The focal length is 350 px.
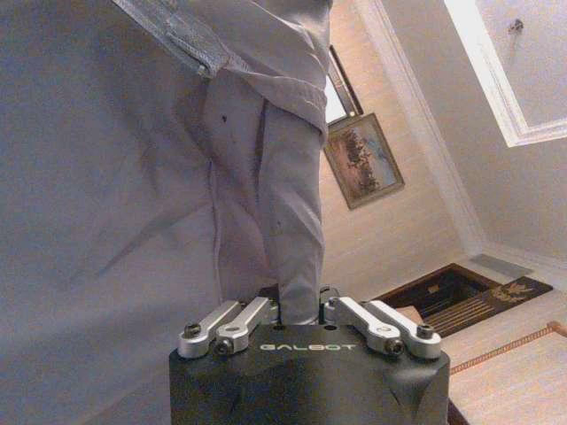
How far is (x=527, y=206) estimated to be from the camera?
271.2 cm

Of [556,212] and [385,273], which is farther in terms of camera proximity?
[385,273]

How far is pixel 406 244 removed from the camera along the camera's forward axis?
12.004 feet

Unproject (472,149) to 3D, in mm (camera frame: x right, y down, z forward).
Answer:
(1732, -592, 3087)

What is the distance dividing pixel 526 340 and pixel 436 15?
8.009 feet

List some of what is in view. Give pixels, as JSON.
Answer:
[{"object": "clothes", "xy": [106, 176]}]

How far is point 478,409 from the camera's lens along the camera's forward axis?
1.751 m

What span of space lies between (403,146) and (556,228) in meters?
1.539

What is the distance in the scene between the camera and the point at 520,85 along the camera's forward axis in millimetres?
2378

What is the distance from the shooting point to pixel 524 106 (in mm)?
2430

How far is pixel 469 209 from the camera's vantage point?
360.4 centimetres

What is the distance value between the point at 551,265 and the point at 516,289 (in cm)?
42.2

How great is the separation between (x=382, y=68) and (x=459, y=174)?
1345 mm

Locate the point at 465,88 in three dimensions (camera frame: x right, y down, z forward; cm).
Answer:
(151.5, -102.8, 280.0)

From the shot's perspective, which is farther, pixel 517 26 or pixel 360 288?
pixel 360 288

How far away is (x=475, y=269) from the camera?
325.0 cm

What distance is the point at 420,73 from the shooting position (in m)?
3.358

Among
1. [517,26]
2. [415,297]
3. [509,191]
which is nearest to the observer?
[517,26]
